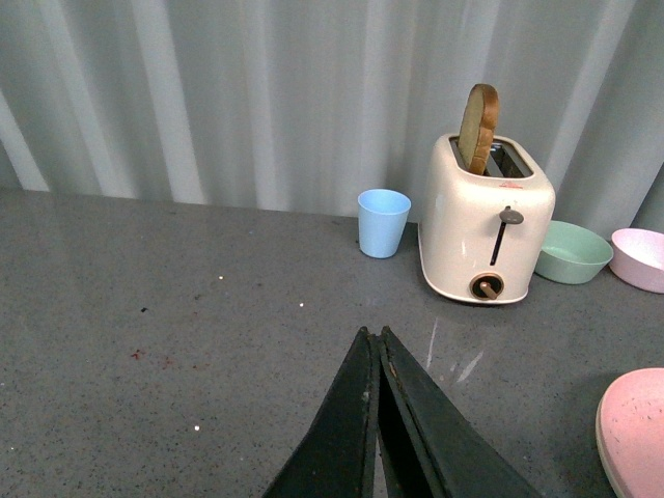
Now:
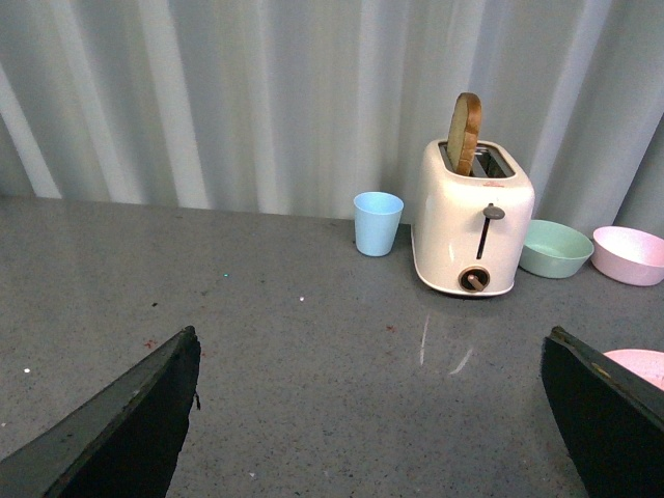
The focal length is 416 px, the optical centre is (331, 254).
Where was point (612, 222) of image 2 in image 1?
[631, 223]
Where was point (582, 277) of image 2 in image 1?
[600, 283]
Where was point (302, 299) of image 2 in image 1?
[302, 305]
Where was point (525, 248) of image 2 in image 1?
[542, 253]
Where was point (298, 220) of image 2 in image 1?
[298, 217]
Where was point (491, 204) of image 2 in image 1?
[508, 208]
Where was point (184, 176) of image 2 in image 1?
[178, 170]
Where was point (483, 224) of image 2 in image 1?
[499, 228]
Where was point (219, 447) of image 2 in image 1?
[209, 475]
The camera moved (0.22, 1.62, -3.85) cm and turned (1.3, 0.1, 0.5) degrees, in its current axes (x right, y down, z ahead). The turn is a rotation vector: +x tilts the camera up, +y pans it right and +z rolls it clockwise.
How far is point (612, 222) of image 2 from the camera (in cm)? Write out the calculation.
Match in image 1: (631, 223)
Lens distortion: small
With the camera's turn undone = (631, 223) rotated by (-1.3, -0.1, -0.5) degrees = (629, 230)
Parallax in x = 629 − 612 = 17 px
Pixels from centre = 629 − 331 = 298 px
Depth = (focal length × move right − pixels from centre × move ahead) / parallax = (416 × 0.22 − 298 × (-3.85)) / 17 = (91.52 − (-1147.3)) / 17 = 1238.82 / 17 = 72.9 cm
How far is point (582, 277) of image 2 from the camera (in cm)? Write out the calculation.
Match in image 1: (600, 283)
Lens distortion: small
With the camera's turn undone = (600, 283) rotated by (-1.3, -0.1, -0.5) degrees = (600, 290)
Parallax in x = 600 − 582 = 18 px
Pixels from centre = 600 − 331 = 269 px
Depth = (focal length × move right − pixels from centre × move ahead) / parallax = (416 × 0.22 − 269 × (-3.85)) / 18 = (91.52 − (-1035.65)) / 18 = 1127.17 / 18 = 62.6 cm
